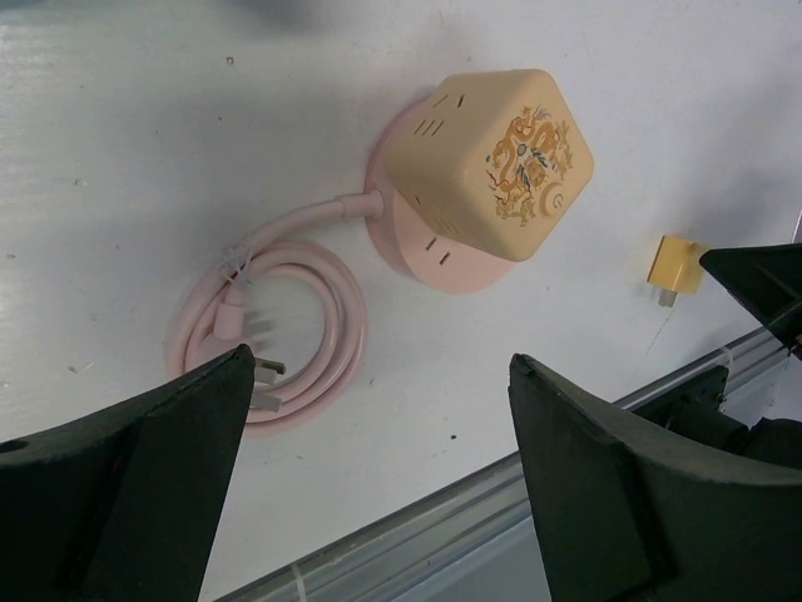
**To avoid crossing, the arm entering from the image's right edge should take which object, the cube seen at (508, 162) or the plug?**
the plug

**Suppose the plug got nudged directly away from the cube seen at (508, 162). Would it move to the right or left in the image?**
right

**Moving at the same steady speed straight from the camera, which could the gripper reach first, the plug or the cube seen at (508, 162)?**
the cube

